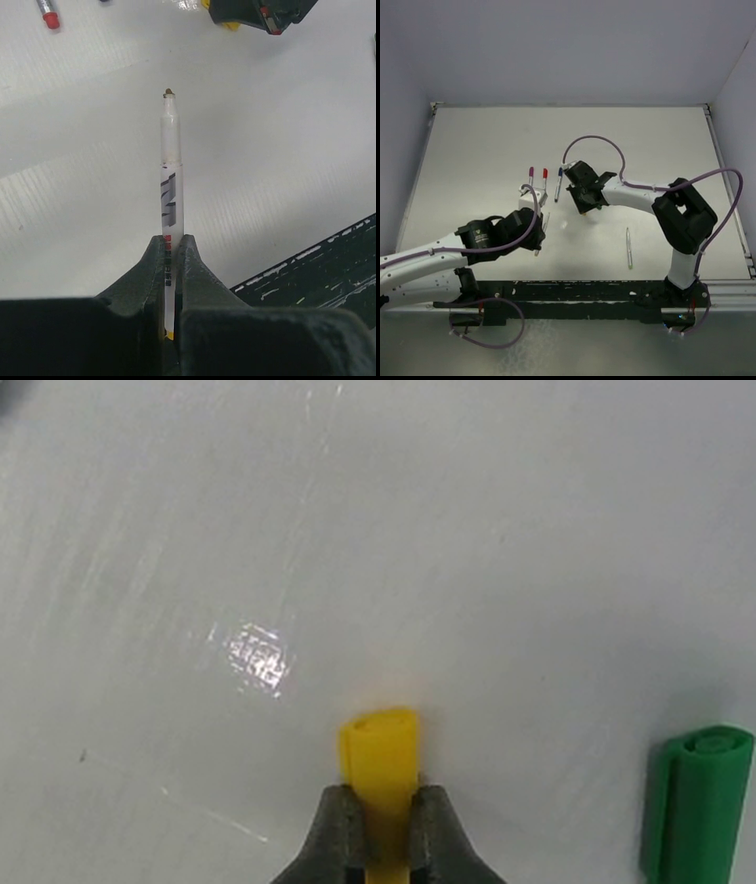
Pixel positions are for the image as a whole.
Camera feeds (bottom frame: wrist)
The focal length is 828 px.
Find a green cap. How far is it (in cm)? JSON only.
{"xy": [698, 828], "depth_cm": 14.3}
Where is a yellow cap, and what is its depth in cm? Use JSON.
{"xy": [383, 752], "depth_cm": 13.9}
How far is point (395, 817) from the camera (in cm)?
12.6
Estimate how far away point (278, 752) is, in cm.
14.8
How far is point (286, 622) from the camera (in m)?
0.14
